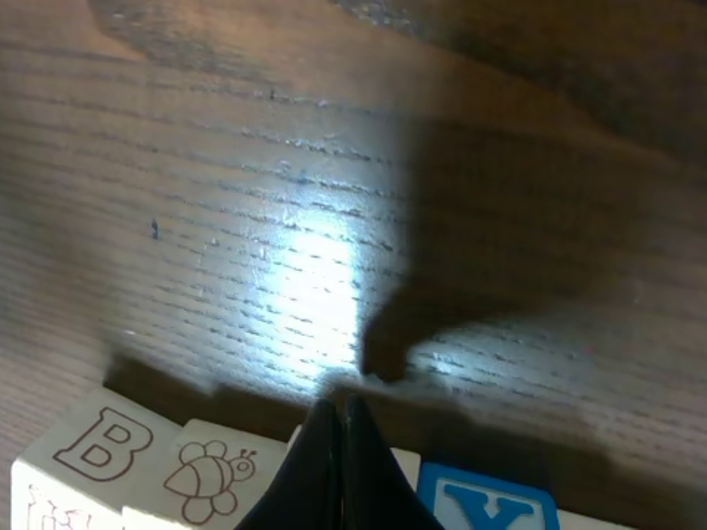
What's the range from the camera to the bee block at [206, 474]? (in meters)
0.112 meters
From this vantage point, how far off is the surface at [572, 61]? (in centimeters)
7.6 centimeters
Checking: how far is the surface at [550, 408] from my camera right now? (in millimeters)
99 millimeters
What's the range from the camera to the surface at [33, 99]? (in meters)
0.101 meters
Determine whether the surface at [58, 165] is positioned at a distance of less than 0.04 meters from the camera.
no
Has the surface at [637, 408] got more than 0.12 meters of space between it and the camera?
no
